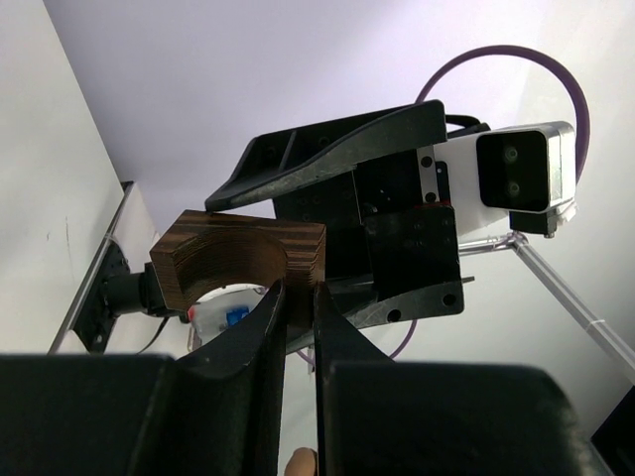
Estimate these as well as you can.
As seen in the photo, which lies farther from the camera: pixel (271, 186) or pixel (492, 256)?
pixel (492, 256)
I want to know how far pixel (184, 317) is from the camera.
roughly 100.6 cm
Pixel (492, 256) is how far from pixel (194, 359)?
roughly 115.6 cm
